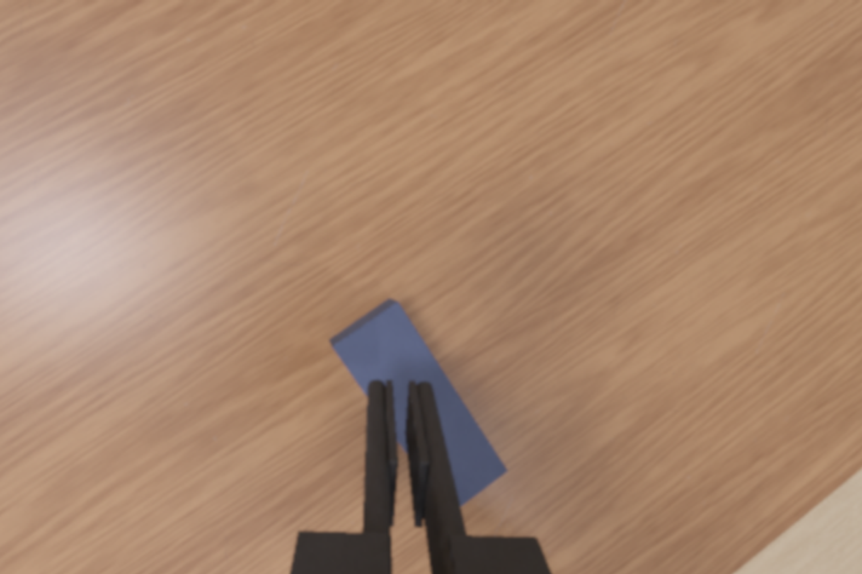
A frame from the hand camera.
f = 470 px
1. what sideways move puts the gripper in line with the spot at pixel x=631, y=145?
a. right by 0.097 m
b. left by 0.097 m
a. right by 0.097 m
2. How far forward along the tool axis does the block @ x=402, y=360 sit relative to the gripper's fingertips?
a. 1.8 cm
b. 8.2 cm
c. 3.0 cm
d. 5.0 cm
c. 3.0 cm
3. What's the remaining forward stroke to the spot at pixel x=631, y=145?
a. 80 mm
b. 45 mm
a. 80 mm
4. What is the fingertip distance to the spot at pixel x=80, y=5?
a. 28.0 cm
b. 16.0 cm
b. 16.0 cm
